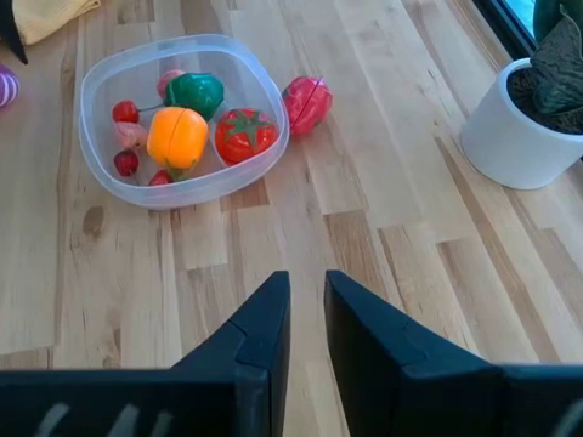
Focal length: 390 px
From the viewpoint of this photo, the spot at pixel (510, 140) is 35.4cm away.
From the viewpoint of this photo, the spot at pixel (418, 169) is 39.5cm away.
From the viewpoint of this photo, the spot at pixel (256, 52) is 45.6cm away.
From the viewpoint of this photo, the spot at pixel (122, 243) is 33.1cm away.
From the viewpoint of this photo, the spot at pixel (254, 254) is 33.8cm away.
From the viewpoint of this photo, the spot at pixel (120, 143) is 37.0cm away.
